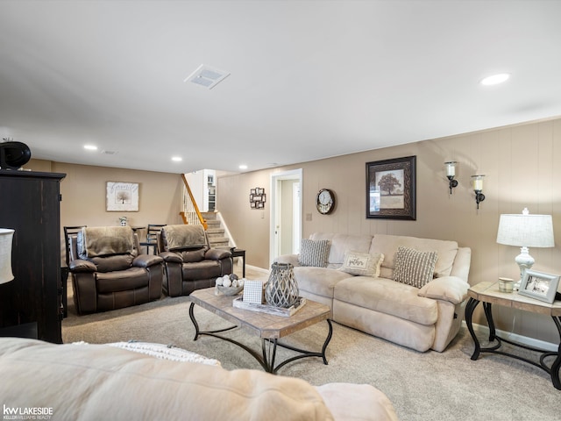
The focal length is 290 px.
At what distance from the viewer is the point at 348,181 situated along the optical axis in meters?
4.60

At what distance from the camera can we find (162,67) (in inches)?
74.0

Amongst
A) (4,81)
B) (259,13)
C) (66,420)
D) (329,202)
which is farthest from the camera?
(329,202)

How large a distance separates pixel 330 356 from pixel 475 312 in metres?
1.93

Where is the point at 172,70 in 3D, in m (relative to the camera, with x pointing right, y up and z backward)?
(-0.73, 0.94, -1.92)

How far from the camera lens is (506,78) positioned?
199 centimetres

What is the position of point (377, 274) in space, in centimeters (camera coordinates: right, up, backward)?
(120, -80, -354)

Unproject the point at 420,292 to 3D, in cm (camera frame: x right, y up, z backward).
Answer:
(136, -80, -279)

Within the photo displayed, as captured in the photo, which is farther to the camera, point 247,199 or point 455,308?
point 247,199

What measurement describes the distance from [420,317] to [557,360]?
961 millimetres

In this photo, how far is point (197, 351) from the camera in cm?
264

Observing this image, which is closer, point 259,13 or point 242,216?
point 259,13

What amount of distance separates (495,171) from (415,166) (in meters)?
0.87

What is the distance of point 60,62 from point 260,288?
2116 mm

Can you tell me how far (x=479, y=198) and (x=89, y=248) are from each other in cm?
498

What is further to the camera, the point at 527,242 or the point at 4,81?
the point at 527,242

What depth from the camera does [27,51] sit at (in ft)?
5.55

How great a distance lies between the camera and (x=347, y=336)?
3.01m

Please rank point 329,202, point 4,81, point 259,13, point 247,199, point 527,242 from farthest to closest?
1. point 247,199
2. point 329,202
3. point 527,242
4. point 4,81
5. point 259,13

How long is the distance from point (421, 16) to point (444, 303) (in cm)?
234

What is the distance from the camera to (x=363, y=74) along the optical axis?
1.97m

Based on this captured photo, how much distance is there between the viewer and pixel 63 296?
3.64m

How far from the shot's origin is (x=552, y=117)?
9.02 ft
